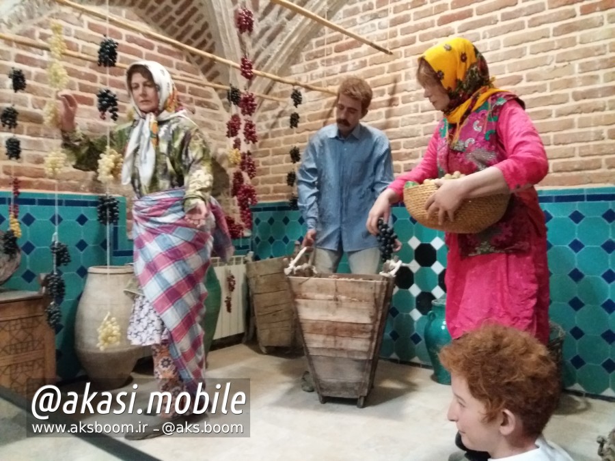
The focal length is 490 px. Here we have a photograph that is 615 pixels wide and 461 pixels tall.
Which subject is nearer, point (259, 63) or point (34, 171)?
point (34, 171)

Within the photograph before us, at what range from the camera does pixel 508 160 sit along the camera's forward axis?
4.26 feet

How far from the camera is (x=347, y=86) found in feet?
8.41

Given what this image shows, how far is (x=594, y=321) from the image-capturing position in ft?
7.95

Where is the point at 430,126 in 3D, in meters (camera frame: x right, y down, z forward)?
(0.74, -0.63, 2.98)

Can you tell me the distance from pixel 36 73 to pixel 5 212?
80 centimetres

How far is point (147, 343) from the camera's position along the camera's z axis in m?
1.96

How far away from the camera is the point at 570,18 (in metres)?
2.49

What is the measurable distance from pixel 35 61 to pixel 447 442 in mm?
2776

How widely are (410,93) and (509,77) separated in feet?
1.98

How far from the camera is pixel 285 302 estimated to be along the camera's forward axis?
3.37 meters

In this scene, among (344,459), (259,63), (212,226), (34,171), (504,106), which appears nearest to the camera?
(504,106)

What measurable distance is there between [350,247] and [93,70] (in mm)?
1858

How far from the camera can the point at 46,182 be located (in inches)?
106

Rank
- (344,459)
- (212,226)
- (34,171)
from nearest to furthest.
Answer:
1. (344,459)
2. (212,226)
3. (34,171)

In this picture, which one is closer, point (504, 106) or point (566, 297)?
point (504, 106)

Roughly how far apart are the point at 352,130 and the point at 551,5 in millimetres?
1191

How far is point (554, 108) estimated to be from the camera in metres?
2.53

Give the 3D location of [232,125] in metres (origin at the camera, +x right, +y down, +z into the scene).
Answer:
(-0.44, -0.62, 2.92)

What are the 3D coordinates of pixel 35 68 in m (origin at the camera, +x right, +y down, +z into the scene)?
(-1.47, -0.88, 2.67)

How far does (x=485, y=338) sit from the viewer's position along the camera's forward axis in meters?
1.03

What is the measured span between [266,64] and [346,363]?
2.51m

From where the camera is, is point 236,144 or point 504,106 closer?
point 504,106
